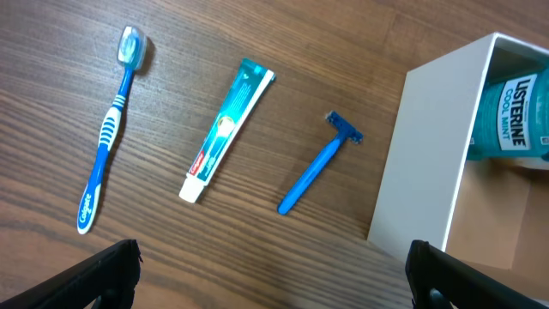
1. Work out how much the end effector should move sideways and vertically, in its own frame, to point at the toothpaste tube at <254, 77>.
You'd move 0.019 m left and 0.022 m up.
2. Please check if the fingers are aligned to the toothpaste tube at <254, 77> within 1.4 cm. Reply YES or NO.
NO
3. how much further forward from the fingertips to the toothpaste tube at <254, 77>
Estimated 0.197 m.
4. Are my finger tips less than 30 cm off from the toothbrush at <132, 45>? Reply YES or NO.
YES
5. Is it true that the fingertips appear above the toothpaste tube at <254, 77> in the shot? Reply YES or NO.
NO.
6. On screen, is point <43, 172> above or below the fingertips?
In the frame, point <43, 172> is above the fingertips.
